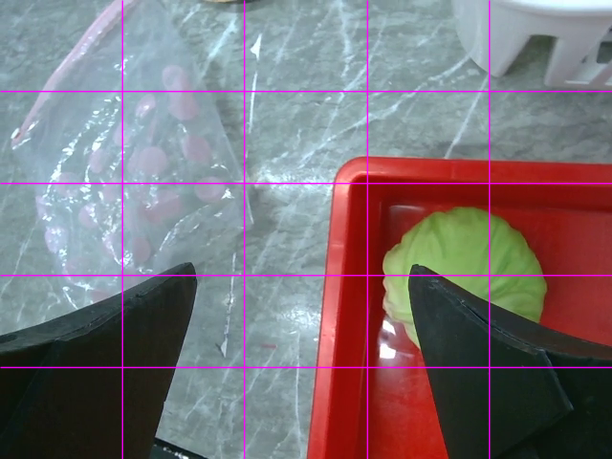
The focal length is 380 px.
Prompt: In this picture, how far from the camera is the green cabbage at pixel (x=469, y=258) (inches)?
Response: 9 inches

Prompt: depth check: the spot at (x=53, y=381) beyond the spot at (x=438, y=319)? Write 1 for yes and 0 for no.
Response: 0

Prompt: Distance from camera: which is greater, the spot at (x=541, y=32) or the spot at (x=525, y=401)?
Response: the spot at (x=541, y=32)

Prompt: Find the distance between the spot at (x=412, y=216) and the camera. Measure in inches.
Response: 12 inches

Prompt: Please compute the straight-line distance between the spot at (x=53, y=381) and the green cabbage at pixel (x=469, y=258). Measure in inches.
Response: 8 inches

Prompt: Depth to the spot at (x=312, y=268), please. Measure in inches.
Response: 13 inches

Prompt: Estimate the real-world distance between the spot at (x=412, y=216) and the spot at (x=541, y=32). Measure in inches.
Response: 6 inches

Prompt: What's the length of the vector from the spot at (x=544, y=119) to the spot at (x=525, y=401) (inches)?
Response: 11 inches

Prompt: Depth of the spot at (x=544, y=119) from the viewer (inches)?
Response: 11 inches

